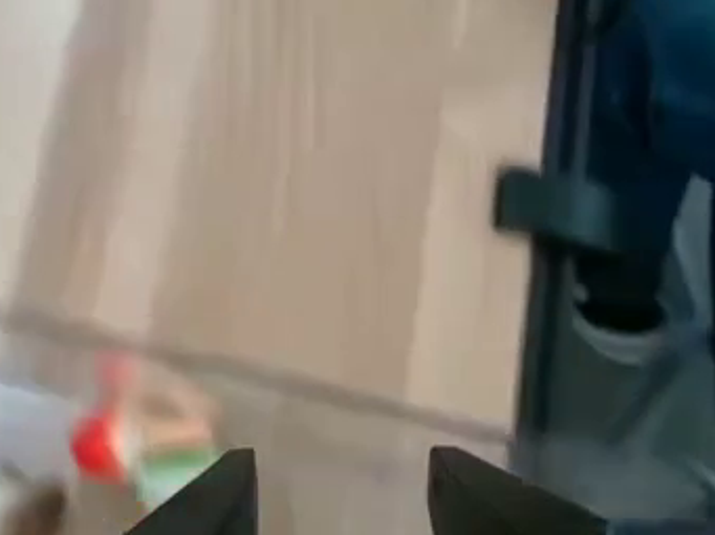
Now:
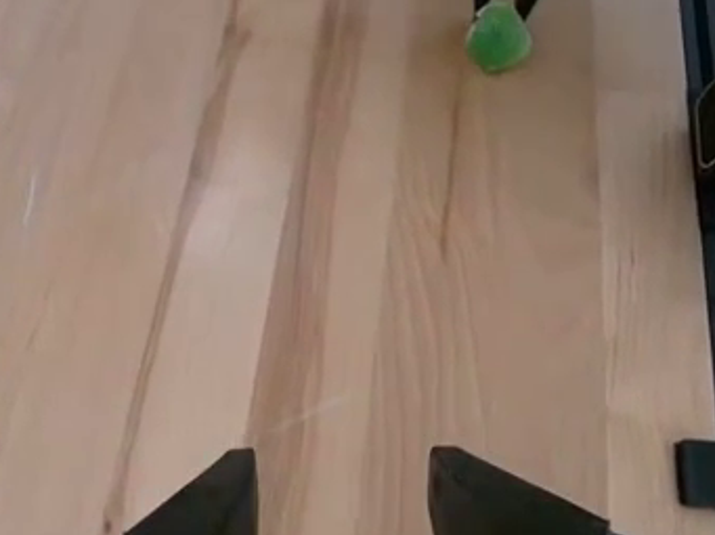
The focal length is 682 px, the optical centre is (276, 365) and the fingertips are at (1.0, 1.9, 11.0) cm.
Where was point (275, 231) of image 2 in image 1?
out of view
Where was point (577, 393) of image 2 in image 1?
[414, 106]
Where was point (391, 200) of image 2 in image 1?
out of view
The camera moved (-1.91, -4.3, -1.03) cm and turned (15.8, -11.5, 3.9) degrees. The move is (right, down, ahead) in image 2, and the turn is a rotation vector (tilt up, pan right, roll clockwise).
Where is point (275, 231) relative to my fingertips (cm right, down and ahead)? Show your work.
In image 1: out of view, so can't triangulate
Depth by eye ≈ 30.4 cm
Right of the camera = (x - centre x) * depth / focal length = (275 - 276) * 30.4 / 682 = 0.0 cm
Down from the camera = (y - centre y) * depth / focal length = (231 - 365) * 30.4 / 682 = -6.0 cm
From the fingertips = (right, down, depth) - fingertips = (0.0, -6.0, 30.4) - (1.0, 1.9, 11.0) = (-1.0, -7.9, 19.4) cm
Is that point where the fingertips would close? no
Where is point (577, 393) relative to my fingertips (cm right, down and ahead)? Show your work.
In image 1: (414, 106)
Lens distortion: small
Without the rotation = (414, 106) rotated by (-15.8, 11.5, -3.9) degrees = (539, 284)
Parallax in y = 284 - 393 = -109 px
Pixels from centre = 284 - 365 = -81 px
Depth = (focal length * move down - pixels from centre * move ahead) / parallax = (682 * (-4.3) - (-81) * (-1.03)) / (-109) = (-2932.6 - 83.43) / (-109) = -3016.03 / (-109) = 27.7 cm
Right of the camera = (x - centre x) * depth / focal length = (577 - 276) * 27.7 / 682 = 12.2 cm
Down from the camera = (y - centre y) * depth / focal length = (393 - 365) * 27.7 / 682 = 1.1 cm
From the fingertips = (right, down, depth) - fingertips = (12.2, 1.1, 27.7) - (1.0, 1.9, 11.0) = (11.2, -0.8, 16.7) cm
Is that point where the fingertips would close? no
